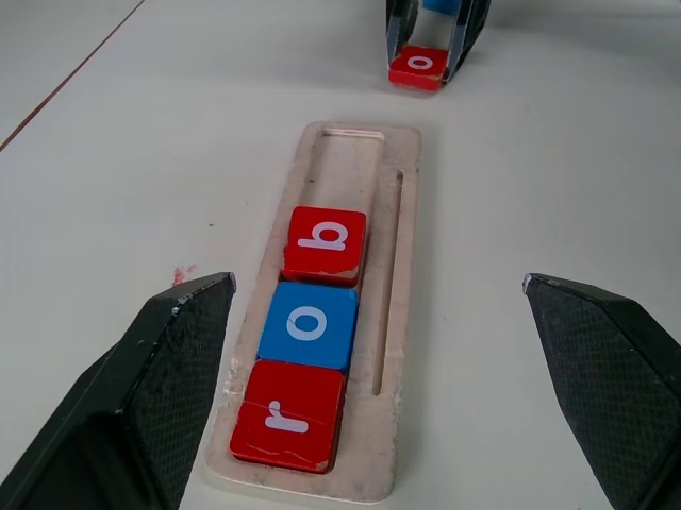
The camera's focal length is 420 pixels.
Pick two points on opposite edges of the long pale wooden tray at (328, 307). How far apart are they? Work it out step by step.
Physical span ≈ 5.8 cm
Opposite edges: (251, 298), (406, 317)
Span in the image = √((406 - 251)² + (317 - 298)²) = 156 px
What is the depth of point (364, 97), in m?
0.227
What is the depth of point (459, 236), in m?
0.175
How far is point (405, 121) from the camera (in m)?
0.216
